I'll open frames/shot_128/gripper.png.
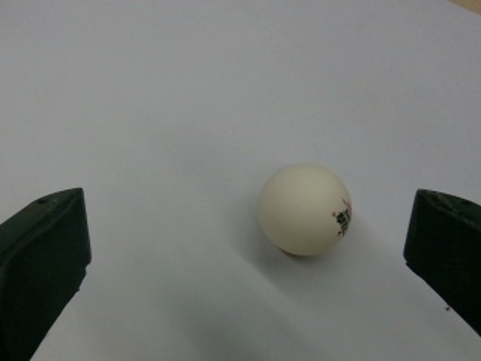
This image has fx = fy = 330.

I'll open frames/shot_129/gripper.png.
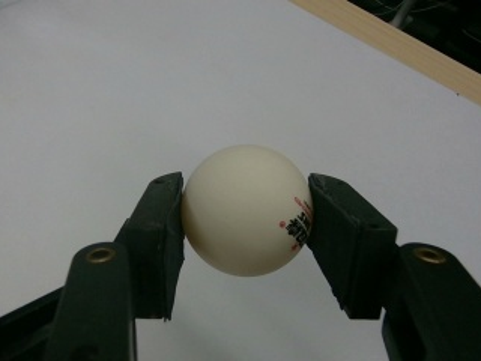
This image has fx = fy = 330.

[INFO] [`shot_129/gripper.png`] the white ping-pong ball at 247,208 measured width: 35 mm.
